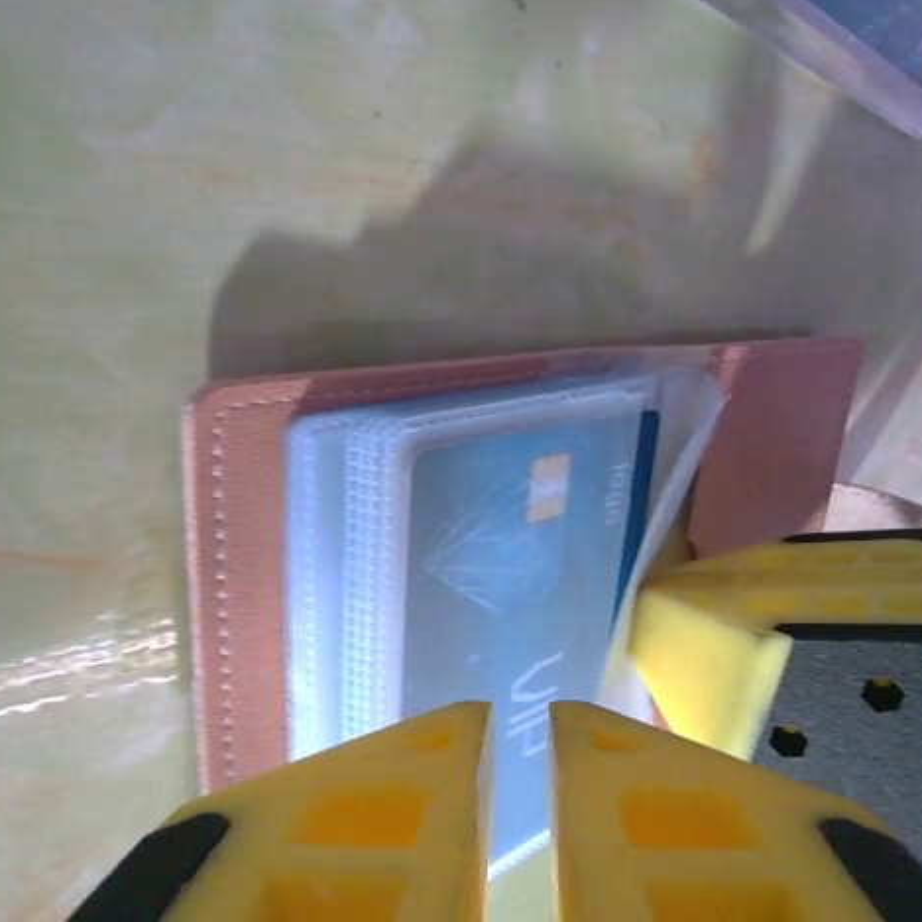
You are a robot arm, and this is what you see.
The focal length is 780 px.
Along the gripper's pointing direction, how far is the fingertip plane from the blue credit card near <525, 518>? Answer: approx. 0.034m
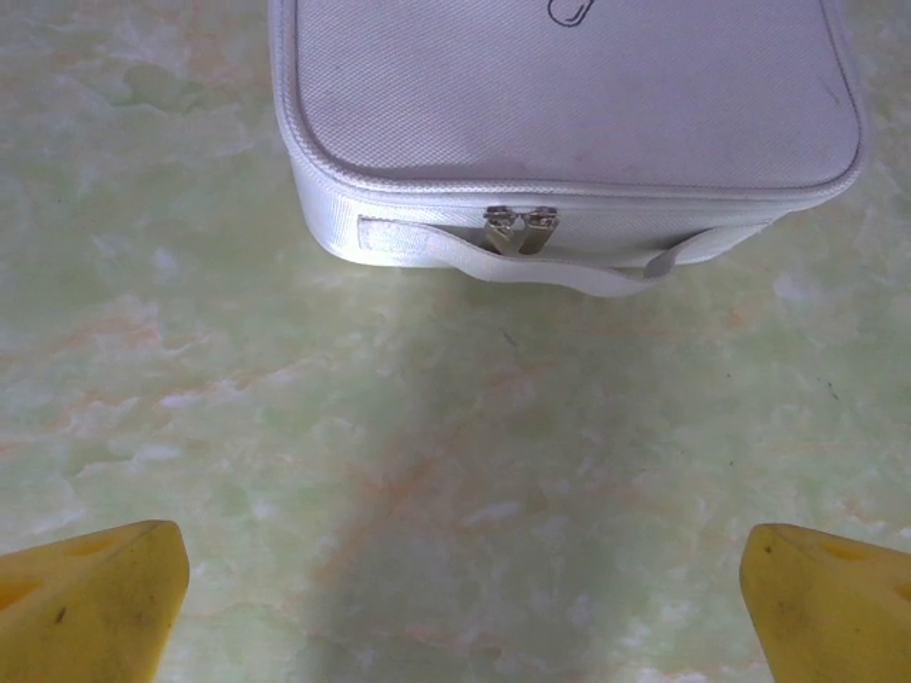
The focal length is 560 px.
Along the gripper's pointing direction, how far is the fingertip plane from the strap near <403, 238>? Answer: approx. 0.169m
